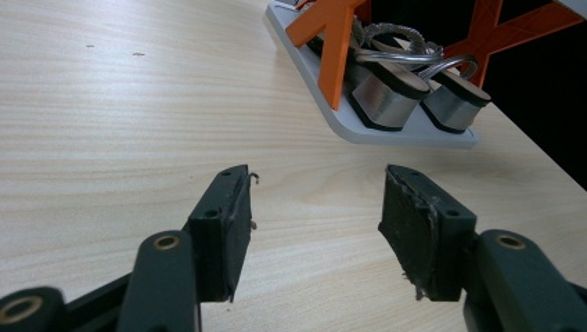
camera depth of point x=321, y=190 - 226 mm
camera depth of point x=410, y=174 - 94 mm
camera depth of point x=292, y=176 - 222 mm
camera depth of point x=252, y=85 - 280 mm
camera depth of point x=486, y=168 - 382 mm
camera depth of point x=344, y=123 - 280 mm
